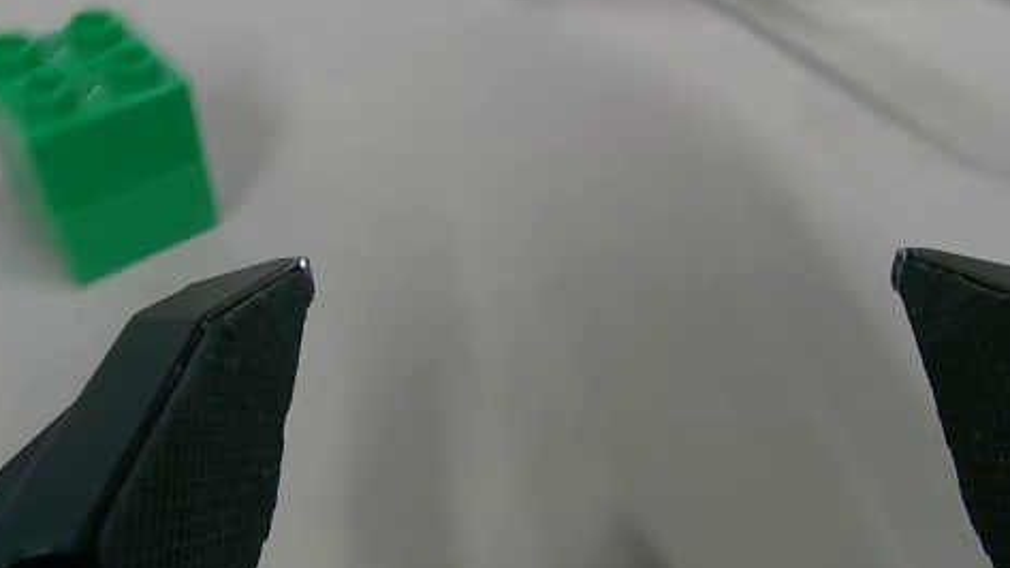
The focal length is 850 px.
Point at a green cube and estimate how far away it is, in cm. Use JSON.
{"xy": [88, 109], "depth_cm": 14.7}
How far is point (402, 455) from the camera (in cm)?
14.6
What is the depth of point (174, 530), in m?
0.065
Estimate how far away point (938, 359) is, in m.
0.093
